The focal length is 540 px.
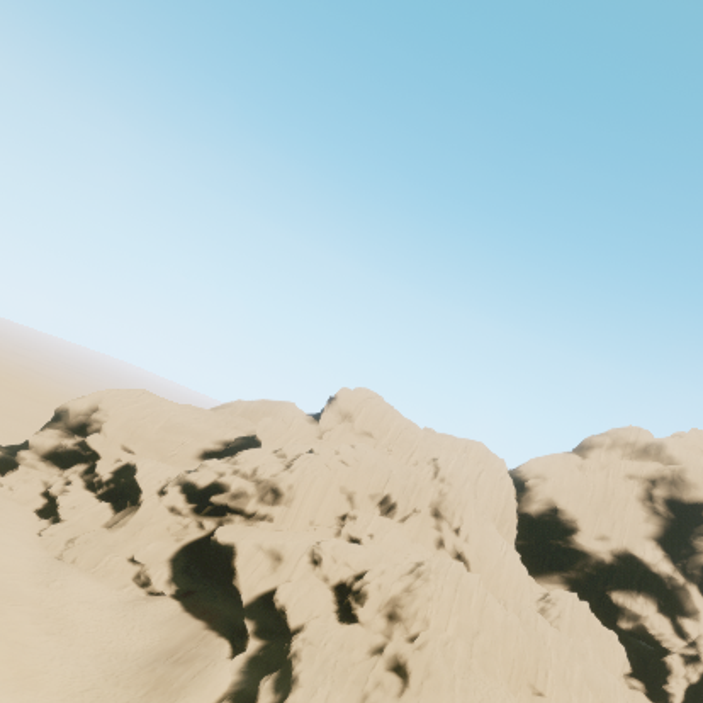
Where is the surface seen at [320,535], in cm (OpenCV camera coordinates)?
(-285, 1822, 5141)

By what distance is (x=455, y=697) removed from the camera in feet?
92.7

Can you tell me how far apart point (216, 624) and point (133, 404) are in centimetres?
3920

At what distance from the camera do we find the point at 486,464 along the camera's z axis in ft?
241

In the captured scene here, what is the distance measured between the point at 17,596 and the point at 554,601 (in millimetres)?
51151

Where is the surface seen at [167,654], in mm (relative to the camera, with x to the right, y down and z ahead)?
(-12434, 21036, 36725)

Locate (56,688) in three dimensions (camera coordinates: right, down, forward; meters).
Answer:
(-16.32, 19.14, 30.50)

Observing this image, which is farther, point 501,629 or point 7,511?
point 7,511

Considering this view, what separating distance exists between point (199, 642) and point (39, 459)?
42.8m

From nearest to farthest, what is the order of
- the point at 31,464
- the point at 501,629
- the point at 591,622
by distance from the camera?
the point at 501,629
the point at 591,622
the point at 31,464

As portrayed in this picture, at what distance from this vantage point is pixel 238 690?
32942 millimetres

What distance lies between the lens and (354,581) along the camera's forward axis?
41080 millimetres

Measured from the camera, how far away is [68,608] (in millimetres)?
39315

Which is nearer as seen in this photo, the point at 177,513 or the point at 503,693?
the point at 503,693

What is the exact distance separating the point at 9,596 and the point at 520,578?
44.8m

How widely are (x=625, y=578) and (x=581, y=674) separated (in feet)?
87.9

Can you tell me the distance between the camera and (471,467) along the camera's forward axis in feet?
222

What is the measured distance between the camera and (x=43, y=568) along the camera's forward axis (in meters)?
44.6

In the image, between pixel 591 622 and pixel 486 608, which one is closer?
pixel 486 608

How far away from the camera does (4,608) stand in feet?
114

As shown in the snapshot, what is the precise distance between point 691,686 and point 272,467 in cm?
5353

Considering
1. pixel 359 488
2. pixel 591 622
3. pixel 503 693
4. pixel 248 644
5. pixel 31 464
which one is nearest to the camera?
pixel 503 693

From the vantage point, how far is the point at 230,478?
5580cm
